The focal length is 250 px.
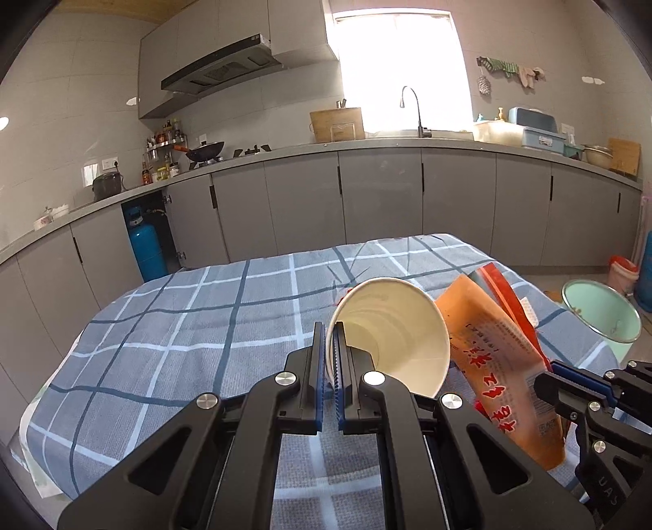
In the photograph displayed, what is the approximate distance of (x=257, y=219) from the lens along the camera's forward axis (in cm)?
146.3

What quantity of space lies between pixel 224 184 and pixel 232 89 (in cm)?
101.3

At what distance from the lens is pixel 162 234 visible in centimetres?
165.0

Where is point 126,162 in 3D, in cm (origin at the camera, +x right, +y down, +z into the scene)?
(-171.3, -90.4, 149.1)

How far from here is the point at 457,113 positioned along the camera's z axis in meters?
1.365

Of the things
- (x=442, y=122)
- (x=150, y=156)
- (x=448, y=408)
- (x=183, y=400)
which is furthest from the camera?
(x=150, y=156)

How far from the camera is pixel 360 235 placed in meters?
1.370

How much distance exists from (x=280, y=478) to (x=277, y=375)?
15.9 centimetres

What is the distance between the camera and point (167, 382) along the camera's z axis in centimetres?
25.2

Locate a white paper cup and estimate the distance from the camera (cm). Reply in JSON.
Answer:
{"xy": [391, 330], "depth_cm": 14.8}

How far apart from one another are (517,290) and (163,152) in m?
2.601

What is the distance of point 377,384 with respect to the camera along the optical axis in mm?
75

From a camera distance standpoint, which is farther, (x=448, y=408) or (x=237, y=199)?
(x=237, y=199)

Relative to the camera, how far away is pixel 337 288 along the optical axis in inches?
16.91

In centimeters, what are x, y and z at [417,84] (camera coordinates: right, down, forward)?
(64.0, -129.8, 134.7)

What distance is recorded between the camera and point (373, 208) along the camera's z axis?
1.285m

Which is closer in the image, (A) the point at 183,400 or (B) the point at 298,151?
(A) the point at 183,400

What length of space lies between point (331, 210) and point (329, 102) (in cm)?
91.0

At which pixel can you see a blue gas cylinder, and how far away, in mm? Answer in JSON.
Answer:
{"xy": [147, 248], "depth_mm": 1454}

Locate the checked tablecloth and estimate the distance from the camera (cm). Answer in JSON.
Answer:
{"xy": [203, 326], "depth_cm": 36.4}
